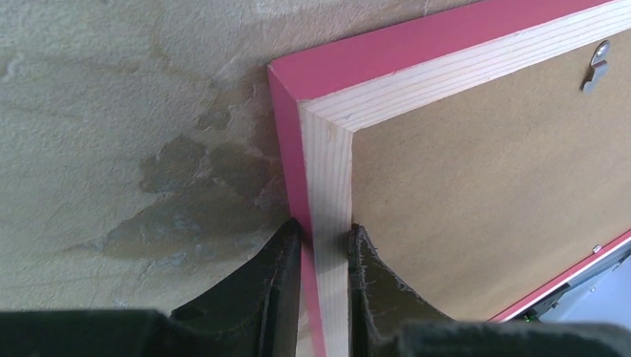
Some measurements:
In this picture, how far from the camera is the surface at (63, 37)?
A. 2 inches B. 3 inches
B
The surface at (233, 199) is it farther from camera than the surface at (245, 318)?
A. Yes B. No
A
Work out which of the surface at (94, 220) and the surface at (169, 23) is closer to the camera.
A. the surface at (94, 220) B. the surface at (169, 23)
B
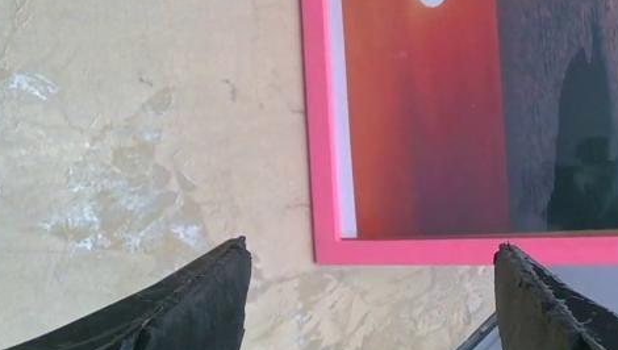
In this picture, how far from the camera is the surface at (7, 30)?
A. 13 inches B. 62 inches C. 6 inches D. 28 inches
A
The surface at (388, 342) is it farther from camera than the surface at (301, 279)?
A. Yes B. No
A
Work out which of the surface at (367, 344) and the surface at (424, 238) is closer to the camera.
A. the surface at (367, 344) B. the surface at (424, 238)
B
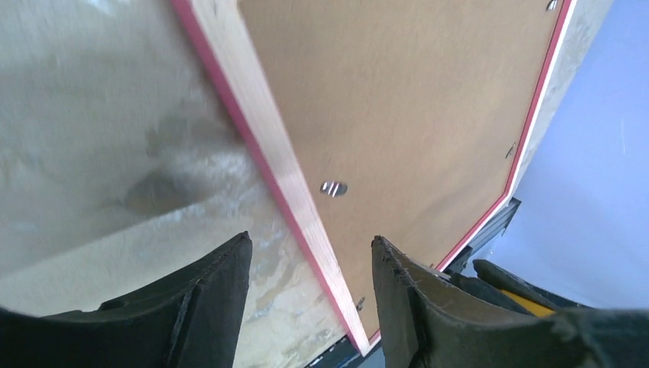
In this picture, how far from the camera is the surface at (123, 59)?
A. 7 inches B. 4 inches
B
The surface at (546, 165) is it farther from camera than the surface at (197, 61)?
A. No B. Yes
B
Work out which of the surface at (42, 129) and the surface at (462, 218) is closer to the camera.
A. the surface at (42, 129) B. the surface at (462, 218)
A
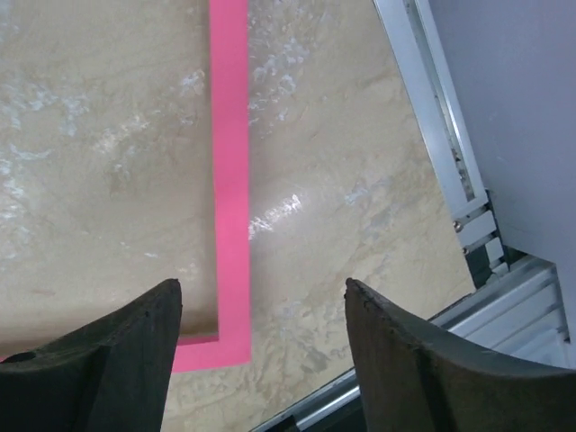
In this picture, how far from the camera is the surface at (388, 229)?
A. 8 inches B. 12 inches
B
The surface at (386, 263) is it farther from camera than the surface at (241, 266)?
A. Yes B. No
A
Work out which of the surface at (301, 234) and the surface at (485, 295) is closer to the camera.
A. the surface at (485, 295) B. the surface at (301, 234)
B
